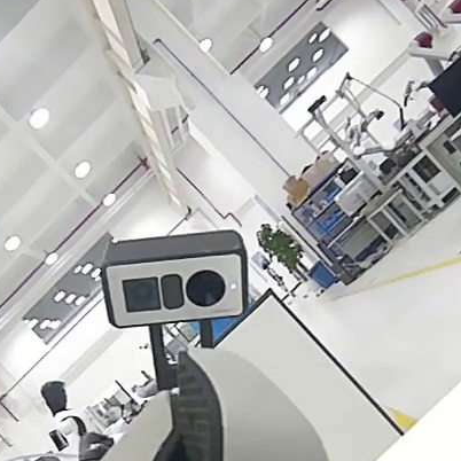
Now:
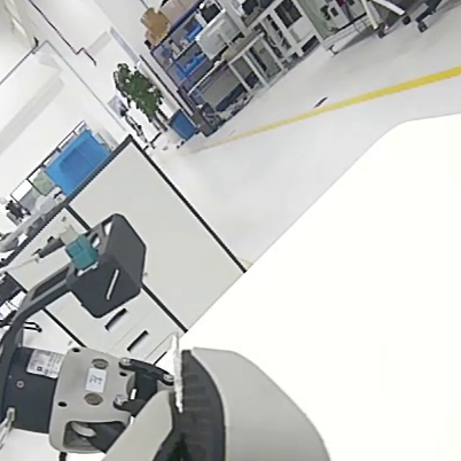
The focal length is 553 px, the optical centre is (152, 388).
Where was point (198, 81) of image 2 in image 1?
[338, 236]
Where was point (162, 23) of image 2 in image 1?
[302, 188]
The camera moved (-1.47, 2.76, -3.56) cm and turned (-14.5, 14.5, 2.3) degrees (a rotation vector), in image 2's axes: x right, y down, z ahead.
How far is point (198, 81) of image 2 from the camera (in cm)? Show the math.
Match in image 1: (338, 236)
Lens distortion: small
Corrected for the turn = (338, 236) rotated by (14.5, -14.5, -2.3) degrees = (193, 78)
Parallax in x = 193 - 198 = -5 px, too small to triangulate
Estimated depth ≈ 607.9 cm
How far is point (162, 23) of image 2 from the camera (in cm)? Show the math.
Match in image 1: (302, 188)
Lens distortion: too large to triangulate
Estimated depth ≈ 566.8 cm
